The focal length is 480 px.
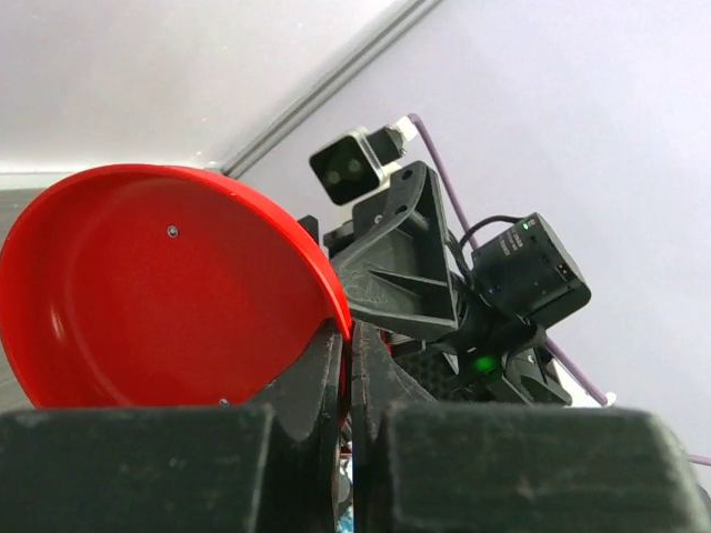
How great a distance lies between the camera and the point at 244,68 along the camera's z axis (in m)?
0.665

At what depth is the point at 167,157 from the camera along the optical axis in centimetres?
76.9

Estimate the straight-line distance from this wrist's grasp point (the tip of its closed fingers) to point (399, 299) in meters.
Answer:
0.083

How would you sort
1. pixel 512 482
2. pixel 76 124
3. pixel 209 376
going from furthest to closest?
pixel 76 124 > pixel 209 376 > pixel 512 482

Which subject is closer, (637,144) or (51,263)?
(51,263)

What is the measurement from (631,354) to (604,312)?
0.256 feet

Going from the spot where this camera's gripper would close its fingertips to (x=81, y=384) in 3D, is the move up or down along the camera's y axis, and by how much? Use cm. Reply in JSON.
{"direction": "down", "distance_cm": 2.2}

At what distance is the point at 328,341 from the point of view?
118 mm

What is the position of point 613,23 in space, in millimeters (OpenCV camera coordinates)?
(374, -351, 694)

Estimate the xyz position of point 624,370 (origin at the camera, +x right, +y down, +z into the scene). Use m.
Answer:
(0.430, 0.166, 0.763)

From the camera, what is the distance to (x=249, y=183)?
0.963 metres

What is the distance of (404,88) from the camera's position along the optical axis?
82.1 cm

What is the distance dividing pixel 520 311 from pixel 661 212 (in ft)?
1.750

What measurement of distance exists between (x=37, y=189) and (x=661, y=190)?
84.8 centimetres

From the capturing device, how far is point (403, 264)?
0.804 feet

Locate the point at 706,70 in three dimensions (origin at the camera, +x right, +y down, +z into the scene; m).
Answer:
(0.485, -0.271, 0.662)

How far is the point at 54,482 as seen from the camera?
30 millimetres

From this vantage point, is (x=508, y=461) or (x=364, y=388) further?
(x=364, y=388)

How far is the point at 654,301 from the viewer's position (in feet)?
2.399

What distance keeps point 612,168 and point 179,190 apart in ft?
2.434

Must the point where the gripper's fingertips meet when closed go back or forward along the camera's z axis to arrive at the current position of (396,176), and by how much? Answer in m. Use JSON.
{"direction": "forward", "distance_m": 0.133}

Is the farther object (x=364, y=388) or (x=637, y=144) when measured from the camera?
(x=637, y=144)

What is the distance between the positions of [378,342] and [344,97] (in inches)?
31.93

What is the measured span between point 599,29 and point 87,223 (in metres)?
0.783

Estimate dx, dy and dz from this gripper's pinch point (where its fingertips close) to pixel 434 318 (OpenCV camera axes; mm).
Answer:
(41, 6, 78)

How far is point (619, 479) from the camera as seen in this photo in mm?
31

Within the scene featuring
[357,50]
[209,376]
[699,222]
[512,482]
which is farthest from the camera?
[357,50]
